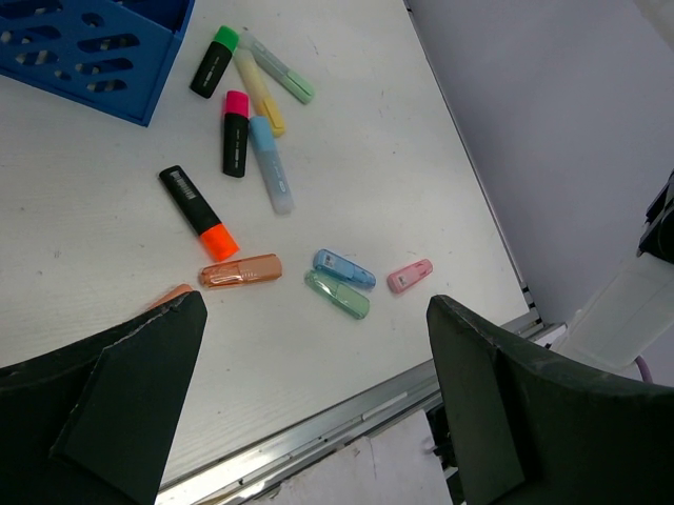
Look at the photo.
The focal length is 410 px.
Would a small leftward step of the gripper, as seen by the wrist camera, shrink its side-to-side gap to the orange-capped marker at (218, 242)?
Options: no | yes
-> yes
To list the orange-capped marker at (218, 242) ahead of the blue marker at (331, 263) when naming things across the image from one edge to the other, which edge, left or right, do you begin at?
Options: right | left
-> left
